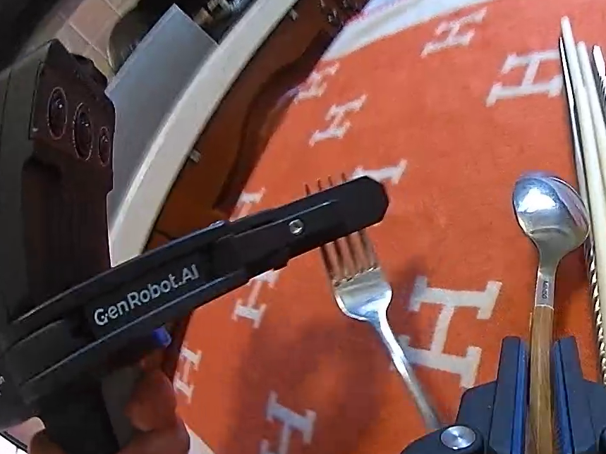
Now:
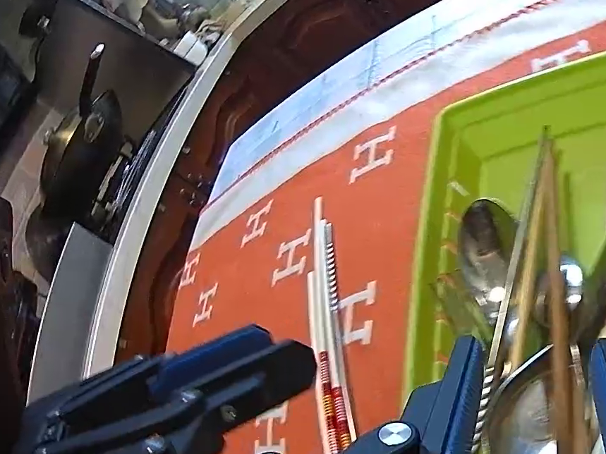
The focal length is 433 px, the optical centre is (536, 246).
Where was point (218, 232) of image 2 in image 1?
[376, 41]
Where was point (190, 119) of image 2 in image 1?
out of view
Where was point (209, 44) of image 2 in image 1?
out of view
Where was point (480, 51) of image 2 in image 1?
out of view
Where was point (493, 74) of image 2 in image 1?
out of view
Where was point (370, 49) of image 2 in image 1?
out of view
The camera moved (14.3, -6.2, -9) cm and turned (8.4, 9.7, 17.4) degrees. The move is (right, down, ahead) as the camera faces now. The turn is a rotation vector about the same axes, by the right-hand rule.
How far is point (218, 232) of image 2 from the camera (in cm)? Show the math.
Match in image 1: (376, 41)
Lens distortion: too large to triangulate
Estimated depth ≈ 42.9 cm
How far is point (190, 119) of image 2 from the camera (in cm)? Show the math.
Match in image 1: out of view, so can't triangulate
Estimated depth ≈ 57.7 cm
